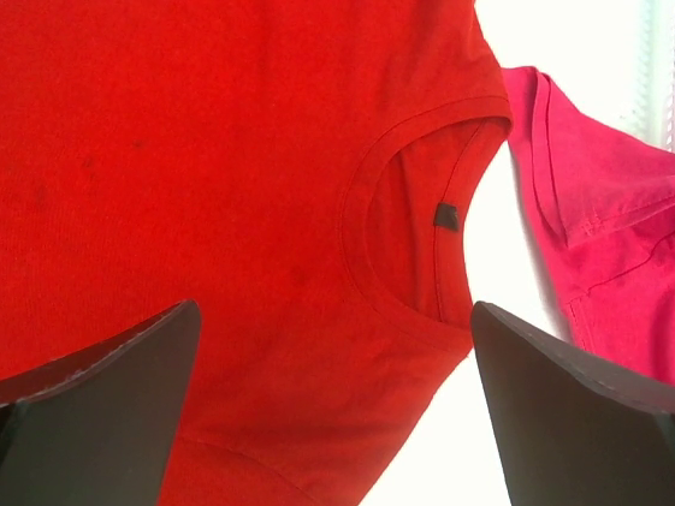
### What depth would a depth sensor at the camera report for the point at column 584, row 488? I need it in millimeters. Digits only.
83

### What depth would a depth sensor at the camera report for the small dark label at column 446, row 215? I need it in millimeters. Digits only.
320

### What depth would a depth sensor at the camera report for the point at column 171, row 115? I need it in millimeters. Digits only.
318

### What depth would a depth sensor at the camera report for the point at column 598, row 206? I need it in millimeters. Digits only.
290

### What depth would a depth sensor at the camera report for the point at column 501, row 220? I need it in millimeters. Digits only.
330

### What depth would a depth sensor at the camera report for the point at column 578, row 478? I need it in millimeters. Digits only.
85

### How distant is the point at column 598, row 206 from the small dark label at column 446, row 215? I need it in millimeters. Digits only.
92

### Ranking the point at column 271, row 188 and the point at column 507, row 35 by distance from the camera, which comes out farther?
point at column 507, row 35

